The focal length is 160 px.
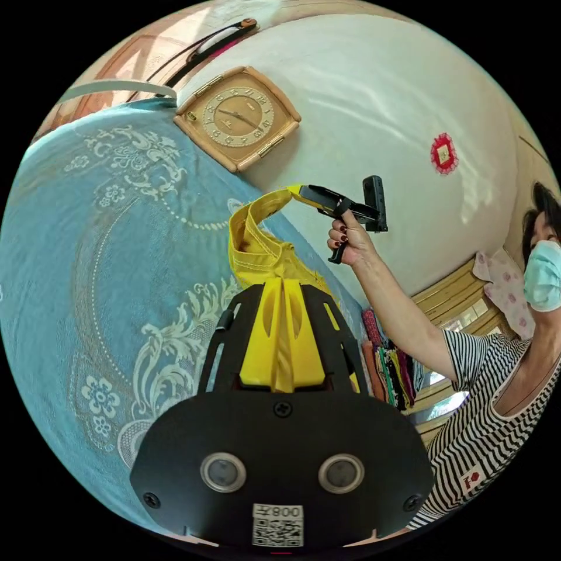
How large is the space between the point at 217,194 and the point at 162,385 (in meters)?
0.595

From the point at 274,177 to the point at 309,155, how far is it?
26.2 centimetres

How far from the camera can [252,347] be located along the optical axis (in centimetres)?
7.3

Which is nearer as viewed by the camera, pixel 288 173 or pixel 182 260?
pixel 182 260

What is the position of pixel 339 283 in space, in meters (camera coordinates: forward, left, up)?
(1.591, -0.585, 0.022)

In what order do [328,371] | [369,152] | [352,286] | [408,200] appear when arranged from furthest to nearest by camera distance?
[352,286] → [408,200] → [369,152] → [328,371]

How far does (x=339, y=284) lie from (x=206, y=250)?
137.2 cm

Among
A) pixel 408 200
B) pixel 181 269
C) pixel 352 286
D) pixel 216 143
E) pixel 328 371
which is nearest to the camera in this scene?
pixel 328 371

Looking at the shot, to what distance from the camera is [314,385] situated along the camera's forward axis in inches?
2.44

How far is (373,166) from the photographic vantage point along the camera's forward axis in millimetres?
838

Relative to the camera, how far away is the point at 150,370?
0.573ft

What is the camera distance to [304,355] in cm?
7.2

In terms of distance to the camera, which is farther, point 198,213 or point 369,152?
point 369,152

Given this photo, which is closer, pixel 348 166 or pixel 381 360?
pixel 348 166

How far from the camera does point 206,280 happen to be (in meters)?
0.348

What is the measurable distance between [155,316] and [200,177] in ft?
1.694

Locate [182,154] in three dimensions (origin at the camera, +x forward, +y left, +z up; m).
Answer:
(0.429, 0.373, 0.490)

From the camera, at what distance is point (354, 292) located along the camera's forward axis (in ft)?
5.917

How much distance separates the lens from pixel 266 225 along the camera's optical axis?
2.497 feet

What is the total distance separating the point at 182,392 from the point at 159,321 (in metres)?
0.121

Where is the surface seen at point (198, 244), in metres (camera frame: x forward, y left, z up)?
(0.369, 0.203, 0.100)

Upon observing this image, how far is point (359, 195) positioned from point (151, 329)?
1.321 m

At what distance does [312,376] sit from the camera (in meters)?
0.064
